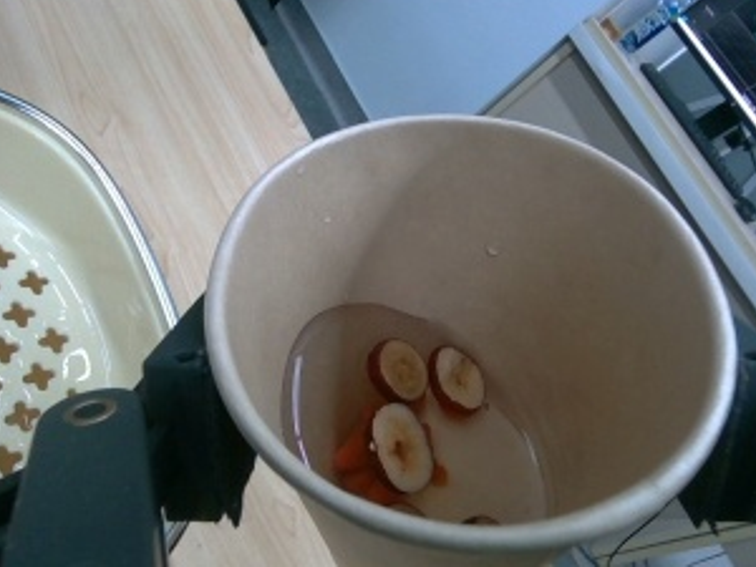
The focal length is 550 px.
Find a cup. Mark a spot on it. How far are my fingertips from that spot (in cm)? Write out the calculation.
Where the fingertips would meet: pixel (440, 296), depth ≈ 11.2 cm
Cup: pixel (520, 238), depth ≈ 11.2 cm
Ahead = object depth − fingertip depth = 11.2 − 11.2 = 0.0 cm
Right of the fingertips ≈ 1.6 cm
Down from the fingertips ≈ -1.2 cm
Distance = √(ahead² + right² + down²) = √(0.0² + 1.6² + (-1.2)²) = 2.0 cm
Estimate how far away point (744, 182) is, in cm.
164.2
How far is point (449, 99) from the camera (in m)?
1.565
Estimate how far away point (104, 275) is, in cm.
15.8
